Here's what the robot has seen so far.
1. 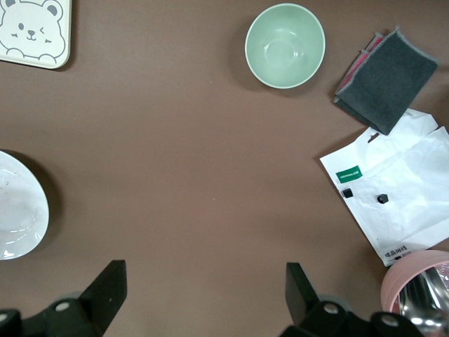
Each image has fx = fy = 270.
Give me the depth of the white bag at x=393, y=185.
approximately 49.3 centimeters
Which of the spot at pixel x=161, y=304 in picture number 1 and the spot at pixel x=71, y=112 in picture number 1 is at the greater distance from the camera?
the spot at pixel x=161, y=304 in picture number 1
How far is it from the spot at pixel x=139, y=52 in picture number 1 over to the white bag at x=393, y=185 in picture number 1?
approximately 51.1 centimeters
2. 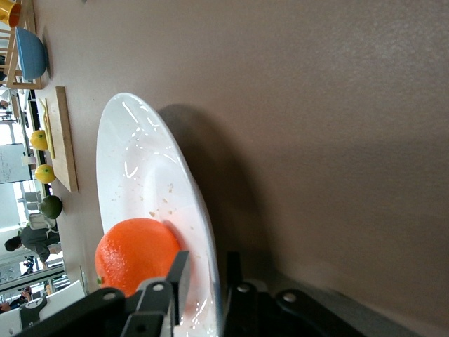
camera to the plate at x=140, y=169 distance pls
approximately 24.8 centimeters
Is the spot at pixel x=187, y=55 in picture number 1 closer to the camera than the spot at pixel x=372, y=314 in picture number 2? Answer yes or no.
no
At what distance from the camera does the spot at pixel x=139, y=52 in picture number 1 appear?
approximately 46.4 centimeters
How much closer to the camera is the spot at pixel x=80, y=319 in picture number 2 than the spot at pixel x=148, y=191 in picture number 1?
42.5 centimeters
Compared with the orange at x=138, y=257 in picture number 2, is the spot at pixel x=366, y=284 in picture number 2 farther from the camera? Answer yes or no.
no
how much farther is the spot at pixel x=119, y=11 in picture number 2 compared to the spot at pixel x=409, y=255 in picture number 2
approximately 18.1 centimeters
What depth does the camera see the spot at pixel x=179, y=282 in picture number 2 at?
approximately 13.0 centimeters
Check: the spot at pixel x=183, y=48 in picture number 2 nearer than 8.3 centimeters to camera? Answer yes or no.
no
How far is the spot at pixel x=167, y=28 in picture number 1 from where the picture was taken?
approximately 45.4 centimeters
